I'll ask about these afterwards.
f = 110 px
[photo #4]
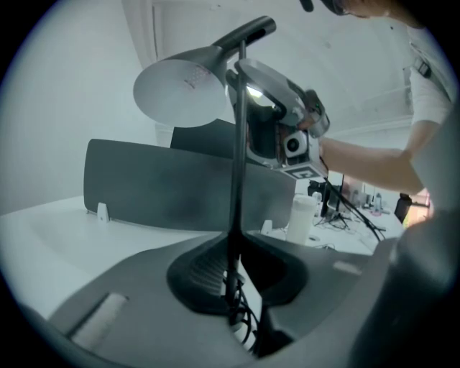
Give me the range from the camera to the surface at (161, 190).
29cm
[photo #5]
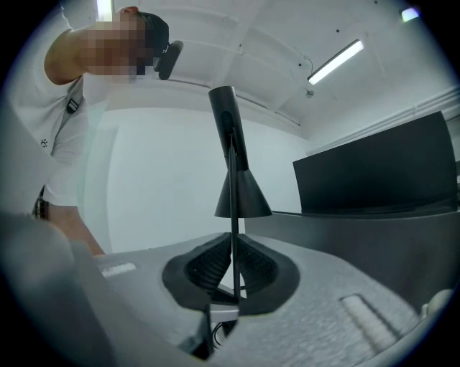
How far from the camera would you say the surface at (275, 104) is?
235cm
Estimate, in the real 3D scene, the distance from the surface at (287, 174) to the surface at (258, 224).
193cm
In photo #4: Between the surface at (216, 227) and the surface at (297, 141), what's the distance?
34cm
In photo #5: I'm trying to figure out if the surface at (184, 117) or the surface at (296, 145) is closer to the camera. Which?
the surface at (184, 117)
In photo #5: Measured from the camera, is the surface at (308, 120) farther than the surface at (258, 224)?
yes
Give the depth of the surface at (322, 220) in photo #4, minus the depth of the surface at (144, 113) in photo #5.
-68cm
